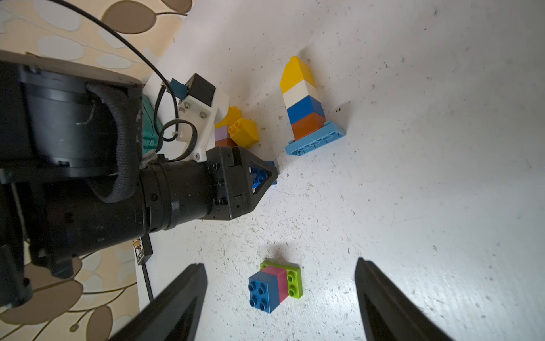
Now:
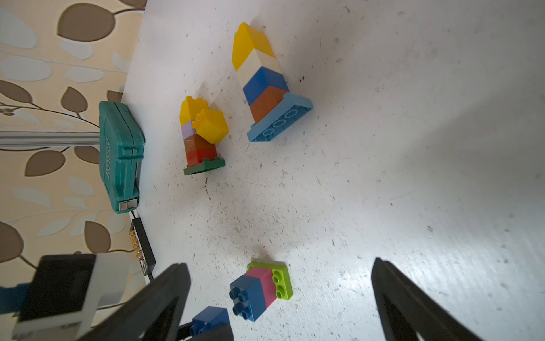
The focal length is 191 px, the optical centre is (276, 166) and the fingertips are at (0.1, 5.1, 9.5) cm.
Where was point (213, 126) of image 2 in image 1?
[247, 134]
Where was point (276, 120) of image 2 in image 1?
[314, 141]
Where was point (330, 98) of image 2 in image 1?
[362, 130]
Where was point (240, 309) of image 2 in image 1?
[258, 301]
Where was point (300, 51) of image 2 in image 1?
[339, 87]
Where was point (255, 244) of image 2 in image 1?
[270, 245]
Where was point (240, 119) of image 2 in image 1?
[273, 132]
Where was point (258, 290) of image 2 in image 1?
[274, 286]
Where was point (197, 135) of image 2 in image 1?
[230, 139]
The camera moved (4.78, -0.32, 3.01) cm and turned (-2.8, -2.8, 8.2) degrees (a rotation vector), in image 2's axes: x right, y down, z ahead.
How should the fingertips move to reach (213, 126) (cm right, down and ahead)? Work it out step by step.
In image 1: (247, 134)
Lens distortion: small
With the camera's turn undone = (247, 134) rotated by (2.8, 2.8, -8.2) degrees = (251, 128)
Shift in x = 251 - 213 = 38 px
Pixels from centre = 251 - 276 = -25 px
Depth = (focal length * move right - pixels from centre * move ahead) / shift = (191 * 4.78 - (-25) * 3.01) / 38 = (912.98 - (-75.25)) / 38 = 988.23 / 38 = 26.0 cm
Right of the camera ~ -8.7 cm
Down from the camera ~ -5.1 cm
Offset = (right, down, depth) - fingertips = (-8.7, -5.1, 26.0) - (0.1, 5.1, 9.5) = (-8.8, -10.2, 16.5) cm
Would the fingertips close on that exact spot? no
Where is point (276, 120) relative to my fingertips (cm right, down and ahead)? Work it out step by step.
In image 1: (314, 141)
Lens distortion: small
With the camera's turn undone = (314, 141) rotated by (2.8, 2.8, -8.2) degrees = (319, 125)
Shift in x = 319 - 276 = 43 px
Pixels from centre = 319 - 276 = 43 px
Depth = (focal length * move right - pixels from centre * move ahead) / shift = (191 * 4.78 - 43 * 3.01) / 43 = (912.98 - 129.43) / 43 = 783.55 / 43 = 18.2 cm
Right of the camera ~ 0.0 cm
Down from the camera ~ -4.1 cm
Offset = (right, down, depth) - fingertips = (0.0, -4.1, 18.2) - (0.1, 5.1, 9.5) = (-0.1, -9.2, 8.7) cm
Would the fingertips close on that exact spot? no
